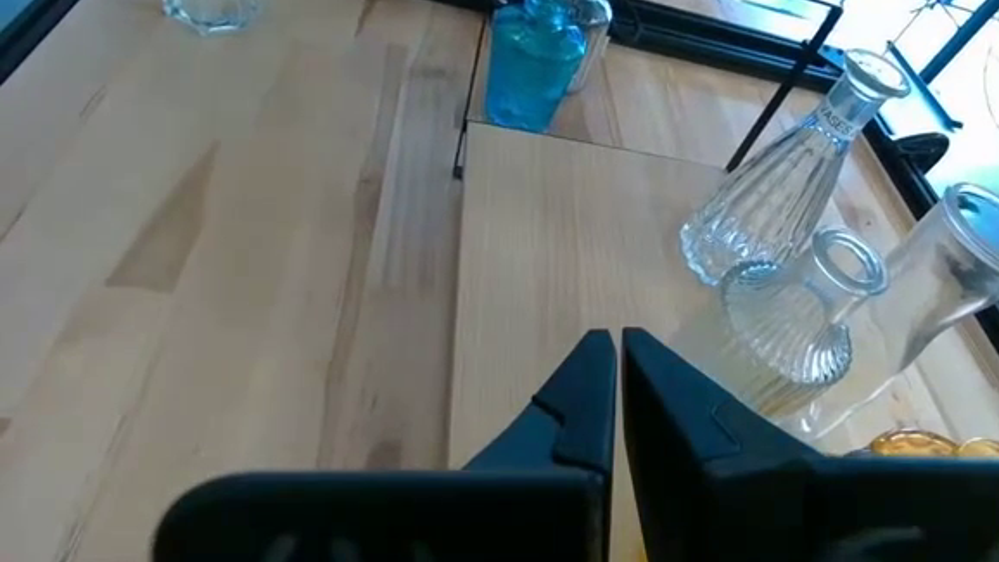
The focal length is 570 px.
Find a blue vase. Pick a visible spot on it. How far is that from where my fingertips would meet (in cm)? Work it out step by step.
Where the fingertips would meet: pixel (618, 353), depth ≈ 10.9 cm
Blue vase: pixel (540, 47), depth ≈ 40.0 cm
Ahead = object depth − fingertip depth = 40.0 − 10.9 = 29.1 cm
Right of the fingertips ≈ -2.8 cm
Down from the fingertips ≈ -16.7 cm
Straight-line distance = √(ahead² + right² + down²) = √(29.1² + (-2.8)² + (-16.7)²) = 33.7 cm
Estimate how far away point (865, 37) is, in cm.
315.8
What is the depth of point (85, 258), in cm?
29.1
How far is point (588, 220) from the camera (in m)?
0.35
